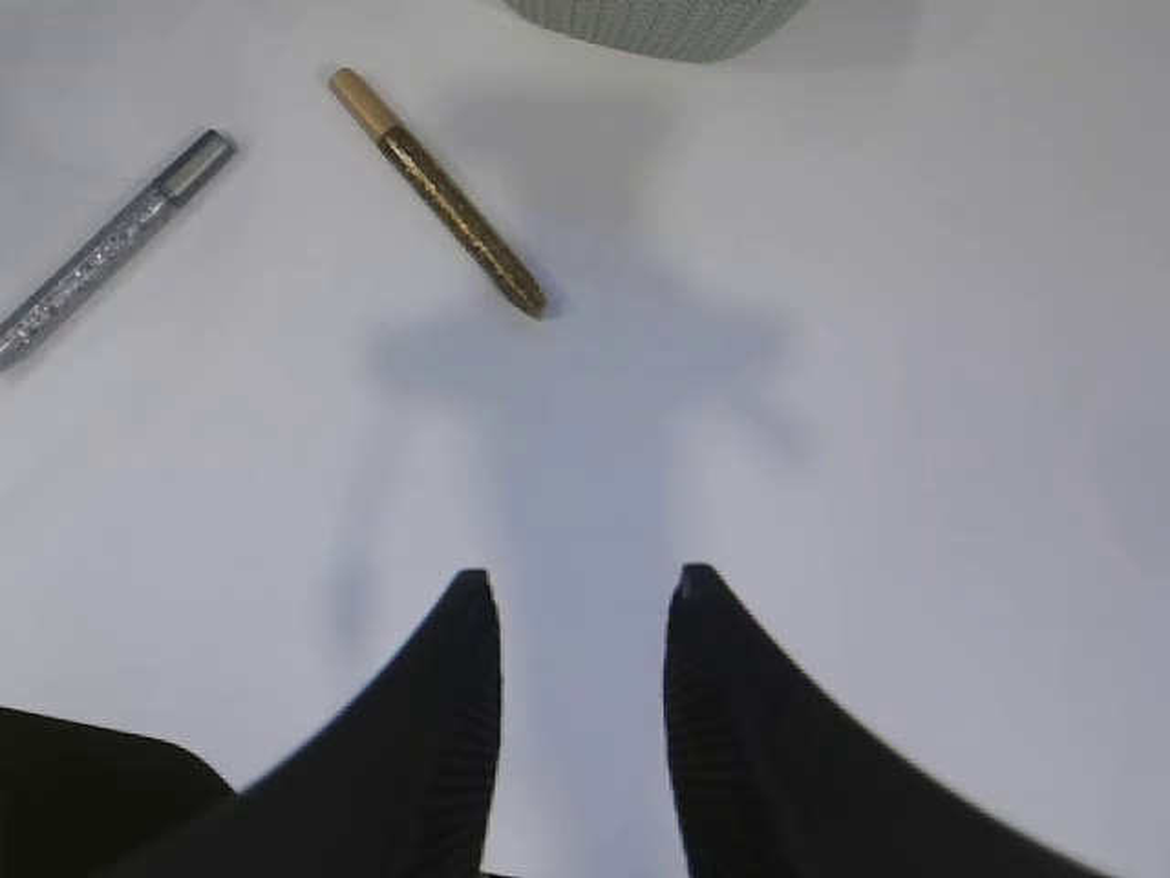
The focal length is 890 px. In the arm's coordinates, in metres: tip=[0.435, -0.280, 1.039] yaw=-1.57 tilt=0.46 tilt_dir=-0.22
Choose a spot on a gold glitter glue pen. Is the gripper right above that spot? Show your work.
Gold glitter glue pen: at (375, 117)
Where the gripper would land: (500, 481)
Error right in the image ≈ -0.051 m
Error up in the image ≈ 0.149 m
Image right, in the arm's axes = (cos(yaw), sin(yaw)) = (cos(-1.57), sin(-1.57)) = (0.001, -1.000)
Image up, in the arm's axes = (-sin(yaw), cos(yaw)) = (1.000, 0.001)
Move = error right · image right + error up · image up = -0.051 · (0.001, -1.000) + 0.149 · (1.000, 0.001) = (0.149, 0.051) m
New position = tip + move = (0.435, -0.280) + (0.149, 0.051) = (0.584, -0.229) m
Distance to move = √(0.149² + 0.051²) = 0.157 m
Lined up (within 0.02 m)? 0.157 ≥ 0.02, so no
